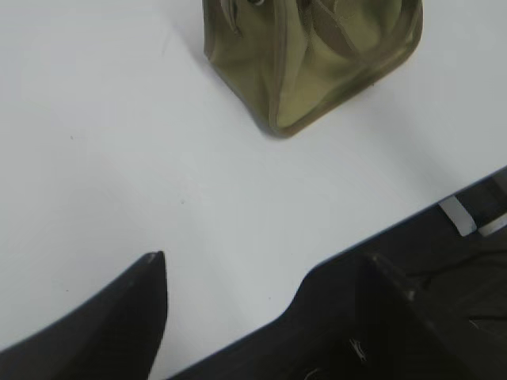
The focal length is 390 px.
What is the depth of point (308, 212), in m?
0.367
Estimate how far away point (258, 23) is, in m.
0.339
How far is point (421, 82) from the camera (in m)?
0.444
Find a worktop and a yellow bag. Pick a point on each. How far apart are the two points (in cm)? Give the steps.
Worktop: at (120, 158), depth ≈ 38.6 cm
Yellow bag: at (317, 55), depth ≈ 35.5 cm
Gap in the image plane ≈ 21.1 cm
Depth gap = 38.6 - 35.5 = 3.1 cm
Total distance = sqrt(gap in the image plane^2 + depth gap^2) = sqrt(21.1^2 + 3.1^2) = 21.3 cm
